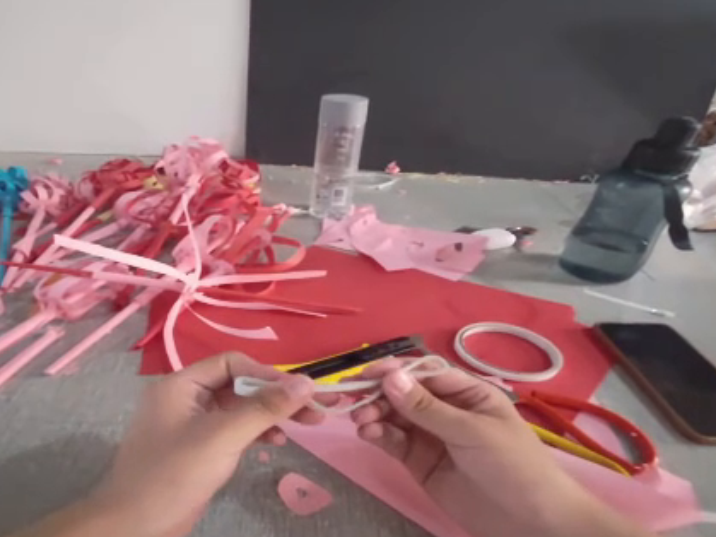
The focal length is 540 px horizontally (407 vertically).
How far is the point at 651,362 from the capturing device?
1.665 feet

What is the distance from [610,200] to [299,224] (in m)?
0.369

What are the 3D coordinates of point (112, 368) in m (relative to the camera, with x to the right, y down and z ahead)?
(-0.203, 0.108, 0.417)

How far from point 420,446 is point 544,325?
0.898 ft

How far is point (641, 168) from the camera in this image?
583mm

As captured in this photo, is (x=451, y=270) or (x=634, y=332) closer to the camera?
(x=634, y=332)

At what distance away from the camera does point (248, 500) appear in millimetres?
321

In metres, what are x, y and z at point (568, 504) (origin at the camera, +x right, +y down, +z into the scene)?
(0.098, 0.148, 0.260)

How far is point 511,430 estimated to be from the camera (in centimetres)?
28.7

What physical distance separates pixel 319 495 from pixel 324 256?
0.369m

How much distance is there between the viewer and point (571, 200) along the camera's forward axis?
0.904 meters

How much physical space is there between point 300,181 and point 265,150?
0.578 ft

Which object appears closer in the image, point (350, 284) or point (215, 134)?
point (350, 284)

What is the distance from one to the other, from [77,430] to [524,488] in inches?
11.55

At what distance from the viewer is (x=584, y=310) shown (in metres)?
0.582

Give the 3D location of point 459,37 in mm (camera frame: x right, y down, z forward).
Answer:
(194, -604, 1125)

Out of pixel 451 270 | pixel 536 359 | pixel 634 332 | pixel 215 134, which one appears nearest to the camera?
pixel 536 359

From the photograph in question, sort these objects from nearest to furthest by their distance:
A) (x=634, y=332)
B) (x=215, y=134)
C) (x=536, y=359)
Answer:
(x=536, y=359) < (x=634, y=332) < (x=215, y=134)

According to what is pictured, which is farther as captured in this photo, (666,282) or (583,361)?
(666,282)

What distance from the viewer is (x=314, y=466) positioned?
351 millimetres

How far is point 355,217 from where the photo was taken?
74.4 centimetres

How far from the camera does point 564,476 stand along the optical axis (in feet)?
0.879

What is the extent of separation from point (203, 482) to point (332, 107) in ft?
1.846
